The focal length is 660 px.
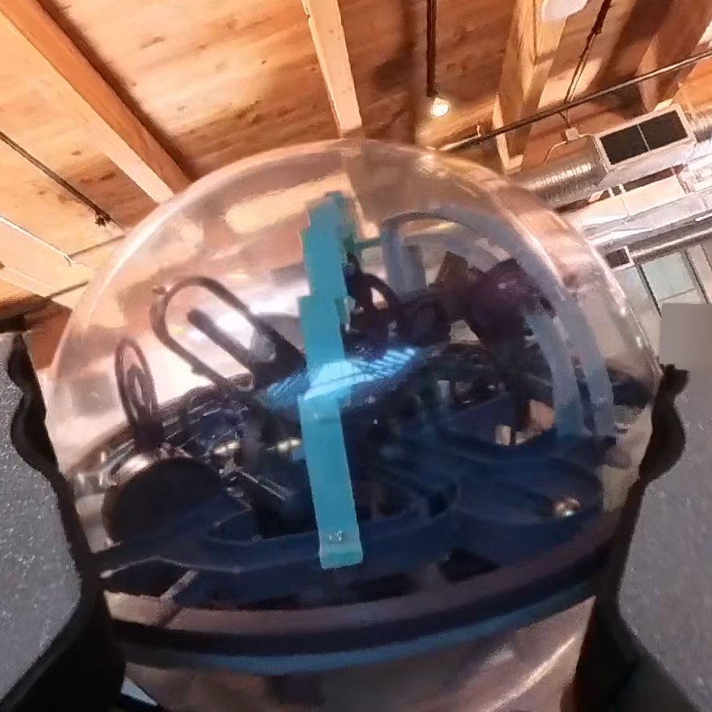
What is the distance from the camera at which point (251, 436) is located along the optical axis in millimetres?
116

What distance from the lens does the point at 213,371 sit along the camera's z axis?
121 mm

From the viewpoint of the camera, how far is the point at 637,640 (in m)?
0.07

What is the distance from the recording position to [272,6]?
3484 mm

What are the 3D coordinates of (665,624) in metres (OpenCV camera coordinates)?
(0.033, 0.029, 0.069)

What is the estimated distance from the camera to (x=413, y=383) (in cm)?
11.7

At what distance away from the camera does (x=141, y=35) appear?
132.76 inches

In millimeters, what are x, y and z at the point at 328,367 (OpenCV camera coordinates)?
(-5, 3, 116)

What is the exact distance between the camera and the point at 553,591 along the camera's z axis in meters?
0.10

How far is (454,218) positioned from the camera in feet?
0.43

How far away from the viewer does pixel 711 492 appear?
0.09m
